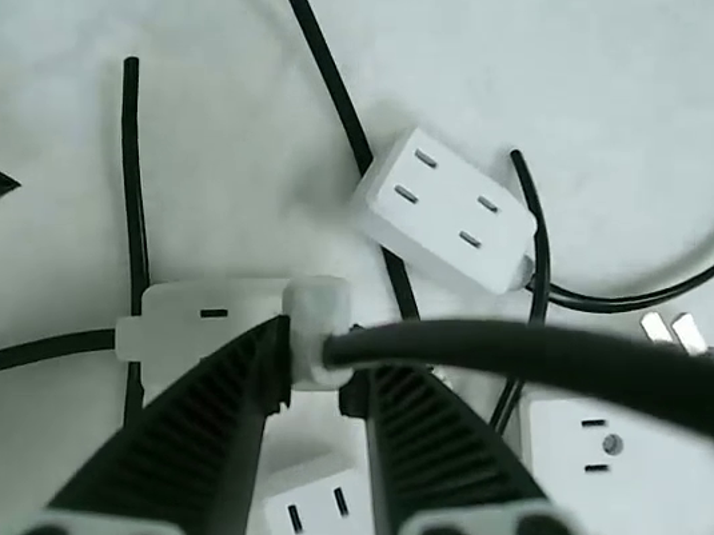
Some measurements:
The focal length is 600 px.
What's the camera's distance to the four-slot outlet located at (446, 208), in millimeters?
168 mm
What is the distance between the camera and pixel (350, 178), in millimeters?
192 mm
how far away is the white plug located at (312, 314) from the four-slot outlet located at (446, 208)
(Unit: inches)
2.5 in
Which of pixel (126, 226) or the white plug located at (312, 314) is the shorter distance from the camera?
the white plug located at (312, 314)
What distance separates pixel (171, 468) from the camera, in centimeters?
8.8 cm
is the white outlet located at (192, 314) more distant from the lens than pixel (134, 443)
yes
